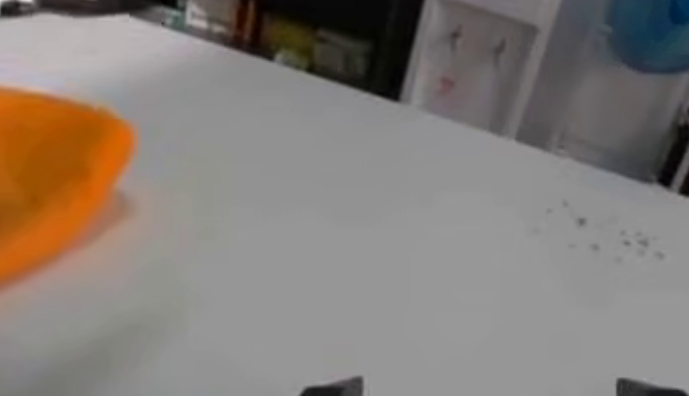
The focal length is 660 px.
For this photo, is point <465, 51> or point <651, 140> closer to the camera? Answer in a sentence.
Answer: Out of point <465, 51> and point <651, 140>, closest to the camera is point <465, 51>.
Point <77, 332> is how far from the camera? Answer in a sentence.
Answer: Point <77, 332> appears at a camera distance of 1.0 feet.
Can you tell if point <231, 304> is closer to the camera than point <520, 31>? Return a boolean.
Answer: True
